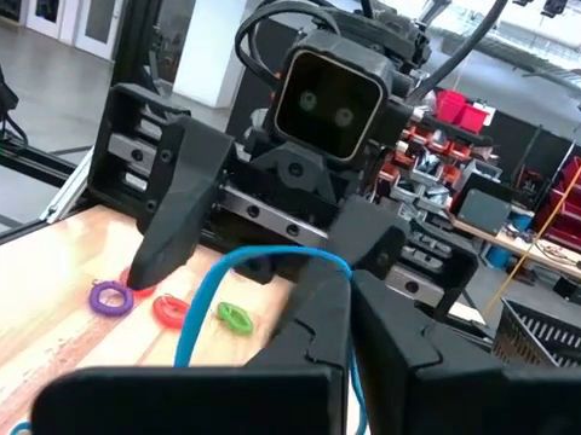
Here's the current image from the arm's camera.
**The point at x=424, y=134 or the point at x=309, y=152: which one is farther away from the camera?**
The point at x=424, y=134 is deeper.

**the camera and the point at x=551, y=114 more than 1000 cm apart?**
no

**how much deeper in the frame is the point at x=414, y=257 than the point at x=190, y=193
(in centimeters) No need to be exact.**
It's 3 cm deeper.

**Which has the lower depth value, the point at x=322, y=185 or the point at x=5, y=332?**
The point at x=322, y=185, by the look of it.

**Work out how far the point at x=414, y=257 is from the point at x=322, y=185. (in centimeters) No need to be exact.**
Just about 6 cm.

